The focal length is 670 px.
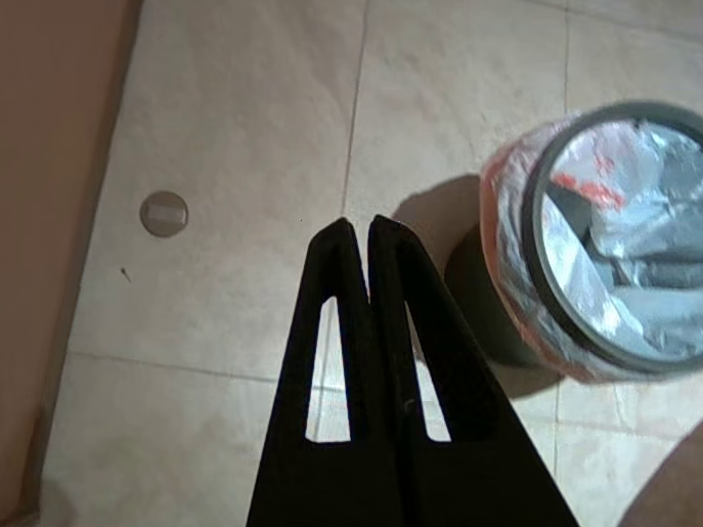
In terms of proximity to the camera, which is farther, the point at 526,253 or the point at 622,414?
the point at 622,414

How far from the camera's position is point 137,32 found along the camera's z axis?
0.866 meters

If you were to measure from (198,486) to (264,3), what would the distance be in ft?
2.122

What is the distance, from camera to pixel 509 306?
2.111 ft

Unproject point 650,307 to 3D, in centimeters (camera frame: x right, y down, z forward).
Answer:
(28.5, 4.2, 65.8)

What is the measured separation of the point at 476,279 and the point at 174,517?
43.7 centimetres

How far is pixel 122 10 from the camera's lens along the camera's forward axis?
0.776 metres

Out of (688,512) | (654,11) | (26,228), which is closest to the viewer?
(26,228)

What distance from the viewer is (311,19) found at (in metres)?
0.933

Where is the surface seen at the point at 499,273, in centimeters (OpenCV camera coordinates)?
(13.6, 0.9, 62.8)

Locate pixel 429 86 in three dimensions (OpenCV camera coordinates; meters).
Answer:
(0.106, -0.250, 0.946)

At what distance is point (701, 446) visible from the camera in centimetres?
90.3

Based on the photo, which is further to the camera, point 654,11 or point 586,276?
point 654,11

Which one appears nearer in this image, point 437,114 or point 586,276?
point 586,276

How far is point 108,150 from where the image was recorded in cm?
81.3

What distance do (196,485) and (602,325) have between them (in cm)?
46.7

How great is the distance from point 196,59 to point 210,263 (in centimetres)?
28.3

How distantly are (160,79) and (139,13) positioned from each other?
0.098 m

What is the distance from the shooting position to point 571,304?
1.968 ft

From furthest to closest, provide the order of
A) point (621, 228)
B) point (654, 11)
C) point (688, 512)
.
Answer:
point (654, 11) > point (688, 512) > point (621, 228)

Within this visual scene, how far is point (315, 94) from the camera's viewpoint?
90.3 cm

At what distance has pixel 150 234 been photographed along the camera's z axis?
80.1 cm

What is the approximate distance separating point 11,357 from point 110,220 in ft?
0.850
